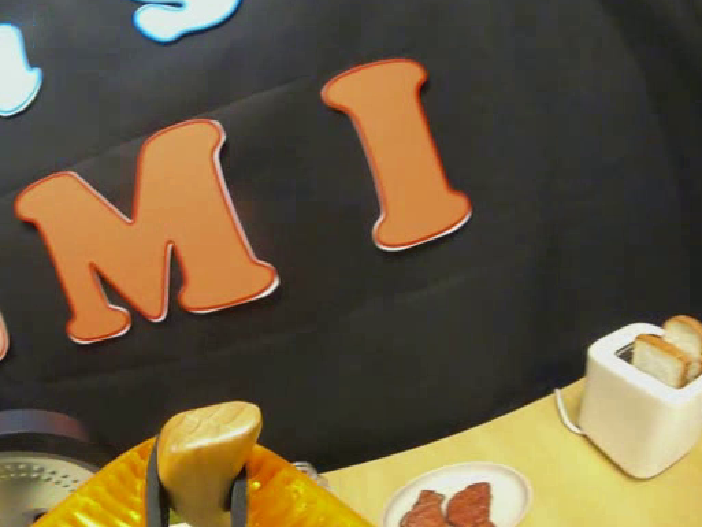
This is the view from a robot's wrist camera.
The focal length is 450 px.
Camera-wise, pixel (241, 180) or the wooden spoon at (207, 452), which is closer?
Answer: wooden spoon at (207, 452)
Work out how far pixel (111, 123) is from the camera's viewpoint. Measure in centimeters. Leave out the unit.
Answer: 55.7
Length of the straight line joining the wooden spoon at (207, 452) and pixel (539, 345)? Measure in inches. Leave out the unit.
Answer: 30.3
